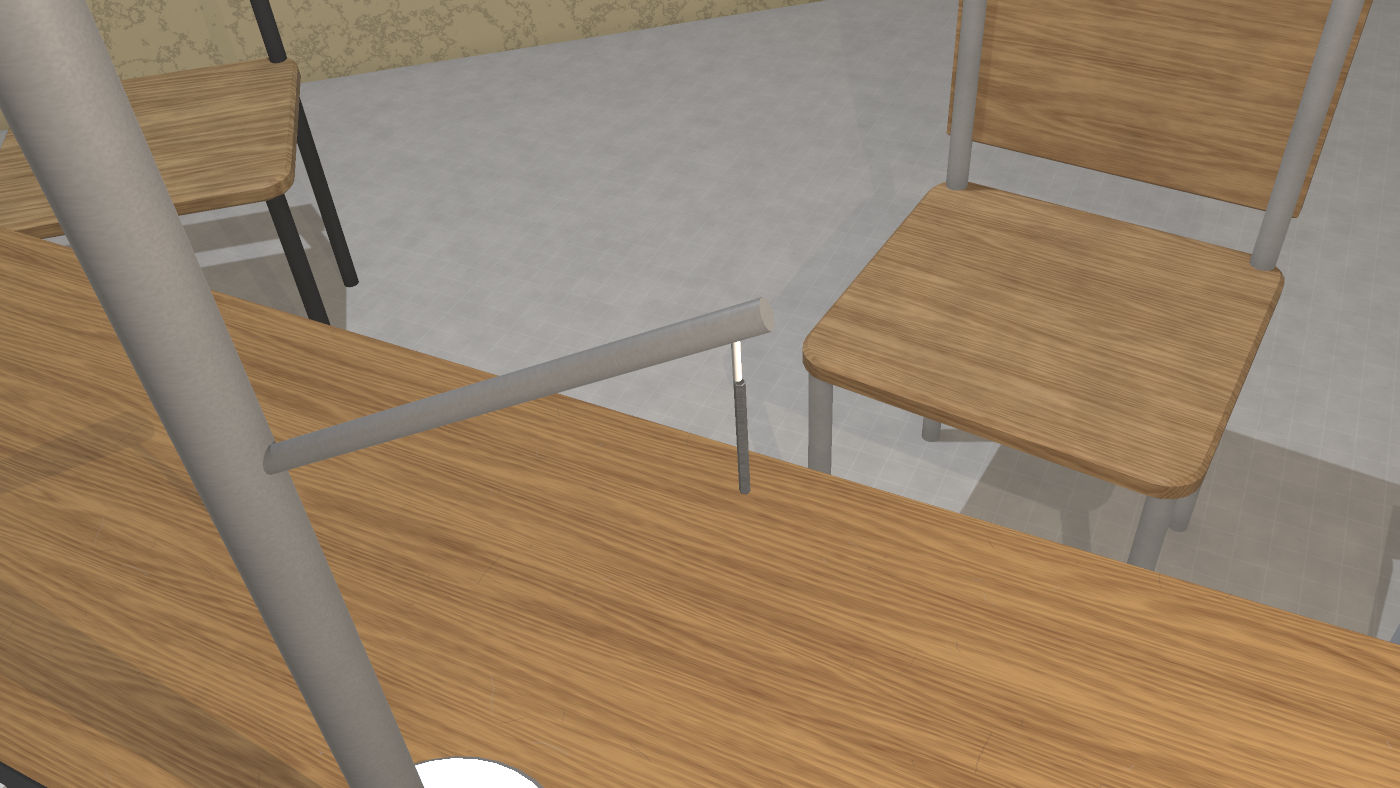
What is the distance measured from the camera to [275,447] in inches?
13.37

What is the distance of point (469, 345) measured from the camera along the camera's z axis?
2.063 metres

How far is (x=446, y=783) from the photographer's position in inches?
22.57

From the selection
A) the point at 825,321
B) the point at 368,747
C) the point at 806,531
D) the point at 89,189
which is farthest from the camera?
the point at 825,321

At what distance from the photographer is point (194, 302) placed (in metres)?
0.302

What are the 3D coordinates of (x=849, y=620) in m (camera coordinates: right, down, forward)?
(0.084, 0.127, 0.648)

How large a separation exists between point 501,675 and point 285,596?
27.8cm

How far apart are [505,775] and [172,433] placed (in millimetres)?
311

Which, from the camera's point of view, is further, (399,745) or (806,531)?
(806,531)

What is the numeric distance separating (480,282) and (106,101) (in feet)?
6.440

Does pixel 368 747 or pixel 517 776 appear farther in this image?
pixel 517 776

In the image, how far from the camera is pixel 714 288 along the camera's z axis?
84.37 inches

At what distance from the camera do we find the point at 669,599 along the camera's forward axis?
66.6 cm

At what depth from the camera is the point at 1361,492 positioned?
168.8cm

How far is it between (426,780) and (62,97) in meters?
0.410

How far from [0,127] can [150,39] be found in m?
0.433

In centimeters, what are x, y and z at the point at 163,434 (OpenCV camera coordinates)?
(-36.9, 2.8, 79.7)

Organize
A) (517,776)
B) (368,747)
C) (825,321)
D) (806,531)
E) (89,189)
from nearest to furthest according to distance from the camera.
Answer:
(89,189), (368,747), (517,776), (806,531), (825,321)

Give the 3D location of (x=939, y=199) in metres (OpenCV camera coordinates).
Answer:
(0.309, -0.251, 1.494)

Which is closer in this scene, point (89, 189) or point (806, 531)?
point (89, 189)

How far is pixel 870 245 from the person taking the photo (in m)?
2.214

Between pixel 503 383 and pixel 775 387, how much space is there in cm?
163.6

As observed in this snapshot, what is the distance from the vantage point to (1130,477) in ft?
3.712
